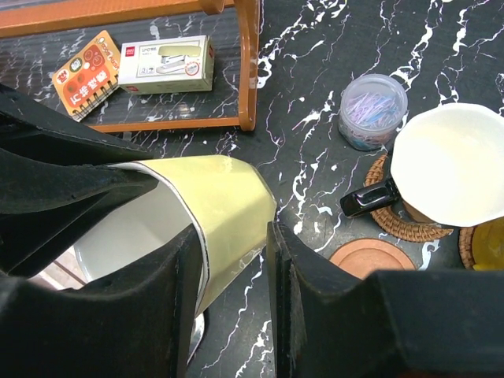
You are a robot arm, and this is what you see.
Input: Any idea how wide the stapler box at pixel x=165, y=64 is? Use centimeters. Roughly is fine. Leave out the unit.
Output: 6
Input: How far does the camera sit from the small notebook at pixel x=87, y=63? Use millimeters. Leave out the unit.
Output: 415
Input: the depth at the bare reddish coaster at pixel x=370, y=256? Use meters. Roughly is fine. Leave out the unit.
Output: 0.31
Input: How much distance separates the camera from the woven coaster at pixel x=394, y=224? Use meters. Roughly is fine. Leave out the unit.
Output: 0.31
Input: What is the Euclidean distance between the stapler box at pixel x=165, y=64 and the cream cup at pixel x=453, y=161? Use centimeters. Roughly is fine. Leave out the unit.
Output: 31
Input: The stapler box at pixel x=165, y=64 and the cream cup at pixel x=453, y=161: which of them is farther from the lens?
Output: stapler box
